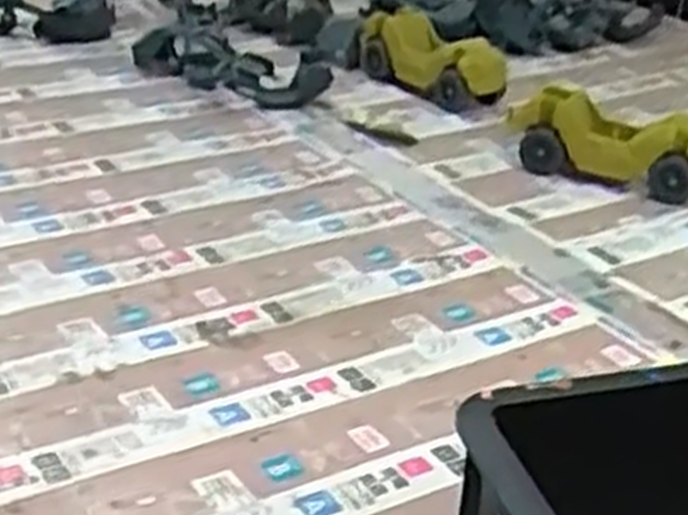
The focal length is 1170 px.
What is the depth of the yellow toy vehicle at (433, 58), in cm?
116.5
